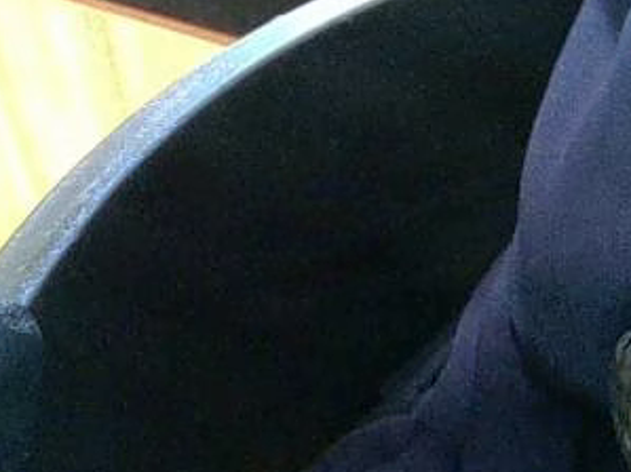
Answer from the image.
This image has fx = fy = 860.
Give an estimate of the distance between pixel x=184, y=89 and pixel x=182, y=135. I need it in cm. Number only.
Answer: 1.4
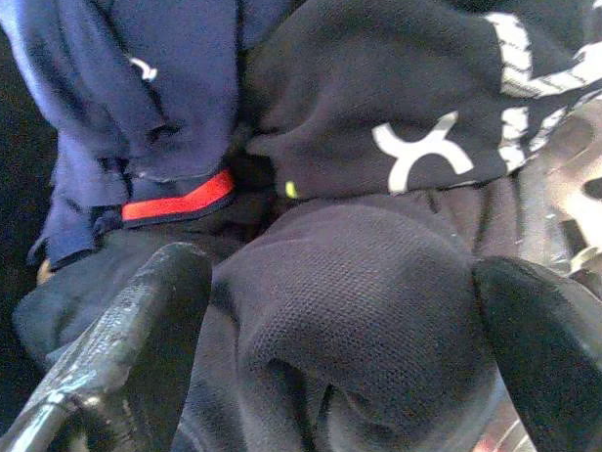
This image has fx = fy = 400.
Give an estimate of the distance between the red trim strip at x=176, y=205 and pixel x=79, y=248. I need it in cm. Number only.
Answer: 5.6
